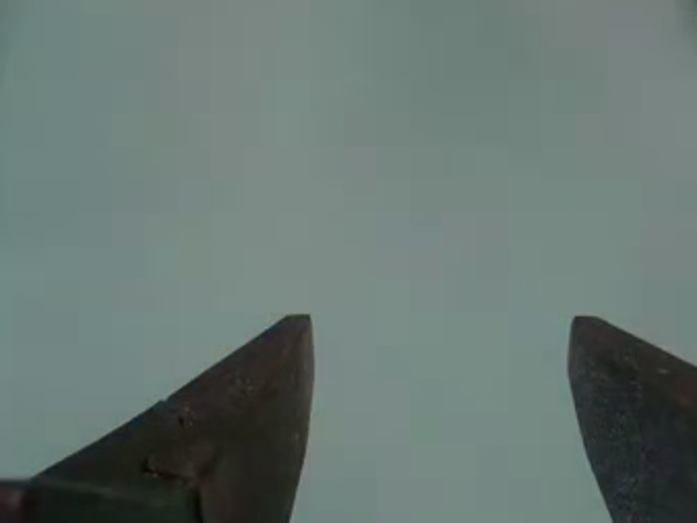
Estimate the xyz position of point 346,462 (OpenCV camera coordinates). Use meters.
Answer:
(0.000, 0.070, 0.238)

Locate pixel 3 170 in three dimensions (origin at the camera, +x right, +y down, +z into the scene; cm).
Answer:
(-11.7, -3.1, 23.1)

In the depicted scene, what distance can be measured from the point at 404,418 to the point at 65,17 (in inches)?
7.57

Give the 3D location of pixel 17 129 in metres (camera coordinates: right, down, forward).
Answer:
(-0.114, -0.046, 0.234)

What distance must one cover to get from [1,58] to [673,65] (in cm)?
29.1

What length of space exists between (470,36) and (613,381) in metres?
0.23

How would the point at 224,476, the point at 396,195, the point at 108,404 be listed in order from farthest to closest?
the point at 396,195
the point at 108,404
the point at 224,476

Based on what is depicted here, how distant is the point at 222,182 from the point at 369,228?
57mm

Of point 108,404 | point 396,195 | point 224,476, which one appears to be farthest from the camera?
point 396,195

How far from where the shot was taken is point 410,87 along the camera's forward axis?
275 mm

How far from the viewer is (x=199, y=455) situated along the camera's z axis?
0.06 metres

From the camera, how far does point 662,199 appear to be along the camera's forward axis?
0.29m

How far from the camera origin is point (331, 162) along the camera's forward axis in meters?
0.26

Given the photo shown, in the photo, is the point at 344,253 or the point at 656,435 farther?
the point at 344,253

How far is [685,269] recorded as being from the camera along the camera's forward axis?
0.948 ft

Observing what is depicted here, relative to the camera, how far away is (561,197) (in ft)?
0.92

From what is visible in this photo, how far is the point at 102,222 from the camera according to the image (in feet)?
0.77

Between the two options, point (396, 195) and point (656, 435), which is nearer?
point (656, 435)

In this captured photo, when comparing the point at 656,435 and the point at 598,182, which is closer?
the point at 656,435

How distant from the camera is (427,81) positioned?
27.8cm

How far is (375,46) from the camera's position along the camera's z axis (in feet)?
0.90

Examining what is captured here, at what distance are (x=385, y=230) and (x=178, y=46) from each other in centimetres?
10.6
